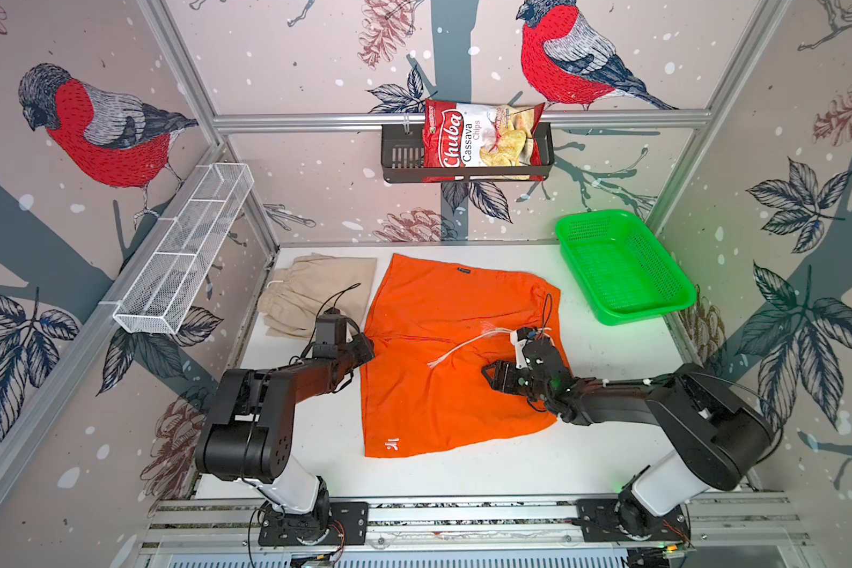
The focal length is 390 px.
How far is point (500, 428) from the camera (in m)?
0.861
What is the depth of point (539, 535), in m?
0.735
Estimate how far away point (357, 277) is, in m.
1.102
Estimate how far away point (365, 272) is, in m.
1.125
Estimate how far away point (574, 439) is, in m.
0.854
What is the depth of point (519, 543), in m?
0.732
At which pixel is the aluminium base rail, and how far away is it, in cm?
(514, 536), 73.3 cm
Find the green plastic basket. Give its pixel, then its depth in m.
(608, 255), 1.201 m
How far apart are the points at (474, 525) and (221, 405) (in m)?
0.545
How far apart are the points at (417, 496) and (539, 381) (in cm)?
34.2
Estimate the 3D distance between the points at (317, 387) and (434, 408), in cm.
32.9
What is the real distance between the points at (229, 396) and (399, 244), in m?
0.822
